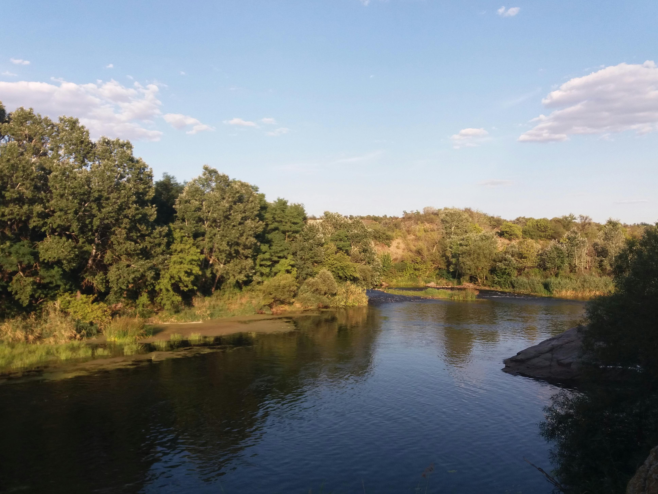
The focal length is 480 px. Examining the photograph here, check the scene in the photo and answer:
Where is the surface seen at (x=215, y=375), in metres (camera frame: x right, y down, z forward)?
(-6.72, 7.56, 28.11)

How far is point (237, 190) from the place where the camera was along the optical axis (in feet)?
171

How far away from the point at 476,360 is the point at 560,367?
19.2 feet

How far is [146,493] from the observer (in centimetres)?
1484

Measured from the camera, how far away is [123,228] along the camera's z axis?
37.9 metres

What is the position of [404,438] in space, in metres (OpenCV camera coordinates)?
(3.09, 7.79, 19.55)

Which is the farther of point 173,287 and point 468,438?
point 173,287

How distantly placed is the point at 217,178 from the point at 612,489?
45.9 m

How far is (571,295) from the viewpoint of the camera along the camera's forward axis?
71.1 m

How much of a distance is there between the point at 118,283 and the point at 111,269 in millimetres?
1217

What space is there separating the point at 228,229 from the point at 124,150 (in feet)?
45.4

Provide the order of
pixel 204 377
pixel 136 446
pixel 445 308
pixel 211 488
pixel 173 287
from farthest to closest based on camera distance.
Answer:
pixel 445 308 → pixel 173 287 → pixel 204 377 → pixel 136 446 → pixel 211 488

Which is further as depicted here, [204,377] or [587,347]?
[204,377]

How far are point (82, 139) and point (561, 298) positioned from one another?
6469cm

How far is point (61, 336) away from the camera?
32602mm

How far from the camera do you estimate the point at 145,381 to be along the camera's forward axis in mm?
26286

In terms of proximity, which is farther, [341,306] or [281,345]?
[341,306]

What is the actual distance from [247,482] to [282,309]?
4107 cm

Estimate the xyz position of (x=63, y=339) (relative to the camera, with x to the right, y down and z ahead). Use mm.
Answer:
(-18076, 6293, 32417)

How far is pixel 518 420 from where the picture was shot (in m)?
21.5

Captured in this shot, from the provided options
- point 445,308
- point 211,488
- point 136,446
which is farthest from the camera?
point 445,308

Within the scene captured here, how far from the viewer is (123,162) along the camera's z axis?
127 feet

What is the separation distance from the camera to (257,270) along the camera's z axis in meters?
56.9
